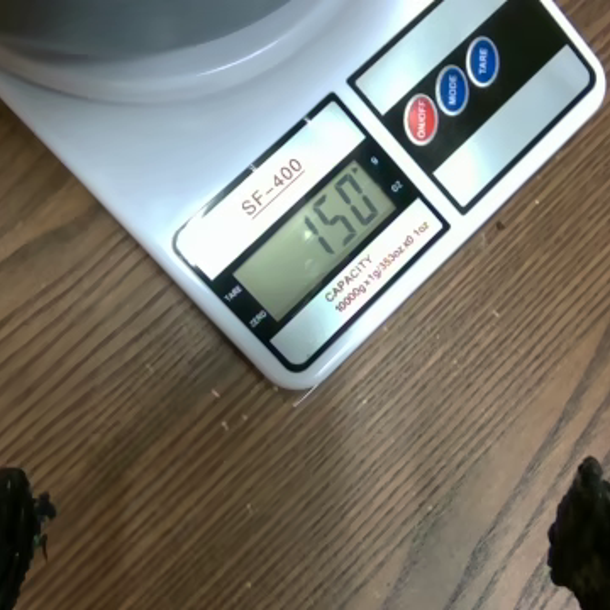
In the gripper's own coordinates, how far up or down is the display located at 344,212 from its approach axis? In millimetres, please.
24 mm up
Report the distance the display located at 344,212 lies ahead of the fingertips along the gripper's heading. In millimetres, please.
93 mm
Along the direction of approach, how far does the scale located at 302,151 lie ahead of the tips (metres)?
0.099 m
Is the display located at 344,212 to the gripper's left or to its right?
right
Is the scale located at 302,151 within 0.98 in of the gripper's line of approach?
no
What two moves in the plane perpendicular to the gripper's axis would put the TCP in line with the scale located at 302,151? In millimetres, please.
1 mm left, 41 mm up
